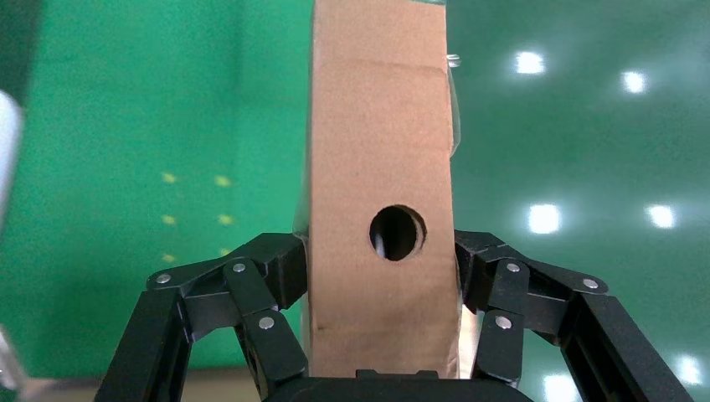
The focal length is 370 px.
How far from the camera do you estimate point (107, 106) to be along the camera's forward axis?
489mm

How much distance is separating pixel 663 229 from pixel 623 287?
152 millimetres

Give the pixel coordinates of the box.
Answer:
(382,167)

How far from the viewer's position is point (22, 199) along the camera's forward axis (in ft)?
1.469

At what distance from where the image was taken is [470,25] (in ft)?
2.230

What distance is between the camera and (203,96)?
527mm

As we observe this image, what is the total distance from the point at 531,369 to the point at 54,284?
2.283 feet

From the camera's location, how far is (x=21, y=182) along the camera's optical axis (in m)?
0.451

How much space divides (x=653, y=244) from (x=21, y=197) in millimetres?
1011

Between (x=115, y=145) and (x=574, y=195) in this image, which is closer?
(x=115, y=145)

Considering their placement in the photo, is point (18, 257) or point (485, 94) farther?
point (485, 94)

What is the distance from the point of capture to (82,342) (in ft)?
1.438

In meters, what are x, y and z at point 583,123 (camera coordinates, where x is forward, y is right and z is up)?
(0.695, 0.433, 0.156)

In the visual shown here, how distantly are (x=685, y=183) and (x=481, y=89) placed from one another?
1.529 ft

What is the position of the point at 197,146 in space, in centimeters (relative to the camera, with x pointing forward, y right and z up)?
(50.9, -22.4, 8.2)

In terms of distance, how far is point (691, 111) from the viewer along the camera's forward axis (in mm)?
752

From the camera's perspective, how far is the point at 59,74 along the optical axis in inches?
19.02
